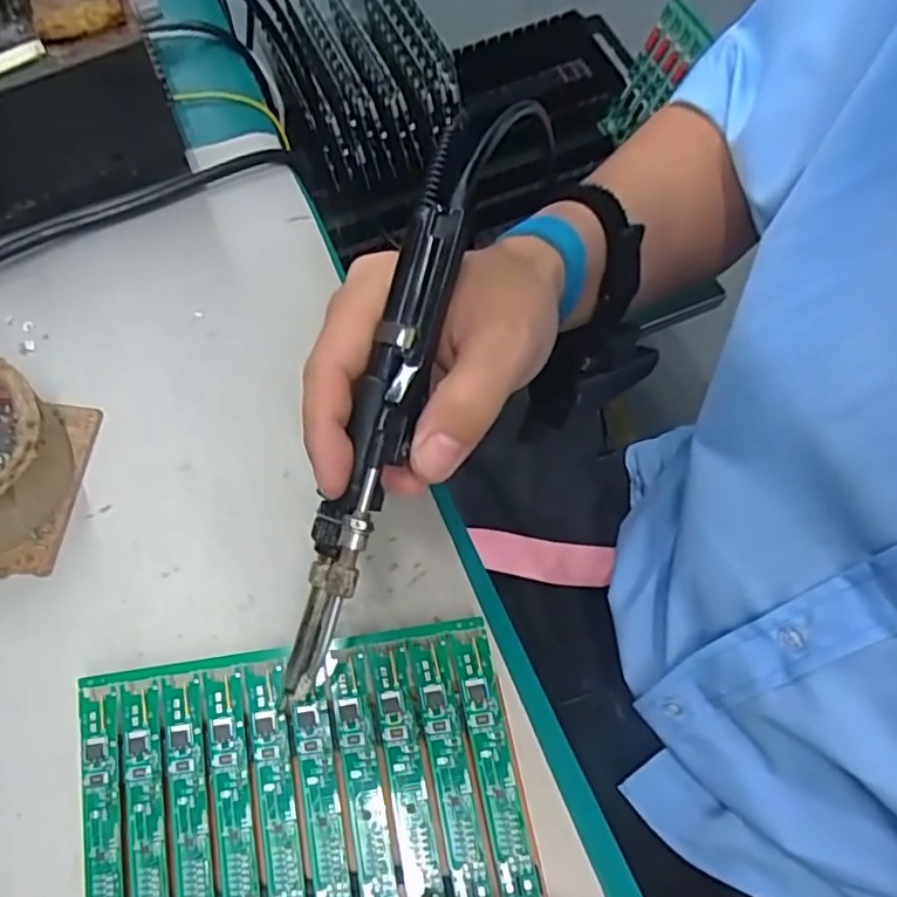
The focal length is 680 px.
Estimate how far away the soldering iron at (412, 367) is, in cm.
23.7
